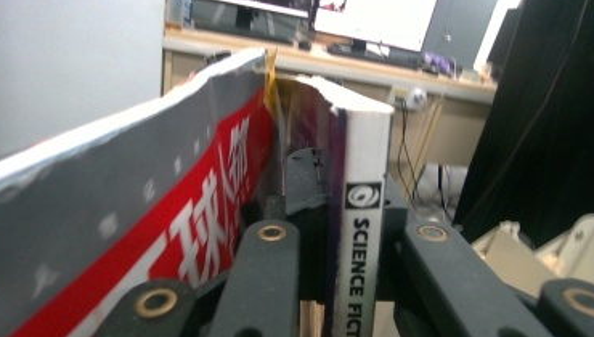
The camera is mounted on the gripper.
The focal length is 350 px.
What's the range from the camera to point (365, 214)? 0.07 m.
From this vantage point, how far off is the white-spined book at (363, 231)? 0.07 m.
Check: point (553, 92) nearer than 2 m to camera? Yes.
